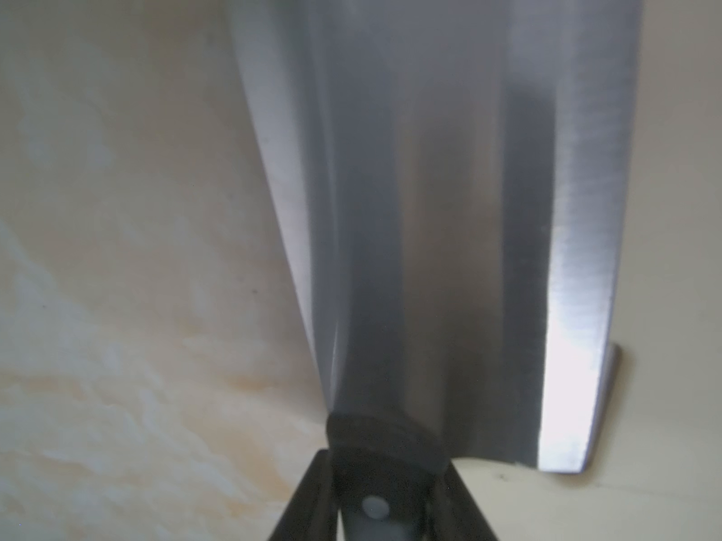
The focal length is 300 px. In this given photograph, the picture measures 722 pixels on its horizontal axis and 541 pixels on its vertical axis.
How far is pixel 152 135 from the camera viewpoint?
7.1cm

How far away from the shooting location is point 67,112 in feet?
0.239

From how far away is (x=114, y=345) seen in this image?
3.95 inches

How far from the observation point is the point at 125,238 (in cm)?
8.3

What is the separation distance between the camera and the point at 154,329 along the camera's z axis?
9.4 cm

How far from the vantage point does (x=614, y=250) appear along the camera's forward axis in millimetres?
61

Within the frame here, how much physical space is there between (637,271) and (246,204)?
0.283 feet

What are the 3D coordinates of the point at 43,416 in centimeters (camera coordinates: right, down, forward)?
(-12.9, 5.6, 12.5)

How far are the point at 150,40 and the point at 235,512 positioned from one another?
15.6cm

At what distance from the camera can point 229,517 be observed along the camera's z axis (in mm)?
131

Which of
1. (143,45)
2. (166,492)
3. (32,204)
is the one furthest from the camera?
(166,492)

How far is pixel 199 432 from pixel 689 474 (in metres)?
0.153

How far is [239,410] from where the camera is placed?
10.2cm

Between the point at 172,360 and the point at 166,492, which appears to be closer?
the point at 172,360

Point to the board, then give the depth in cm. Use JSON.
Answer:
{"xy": [701, 280], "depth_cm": 5.9}

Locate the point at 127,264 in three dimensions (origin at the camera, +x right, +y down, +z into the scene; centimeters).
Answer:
(-6.5, -0.1, 8.6)

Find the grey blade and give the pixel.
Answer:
(421,210)

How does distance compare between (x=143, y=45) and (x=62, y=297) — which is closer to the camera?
(x=143, y=45)

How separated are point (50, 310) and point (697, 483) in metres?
0.199
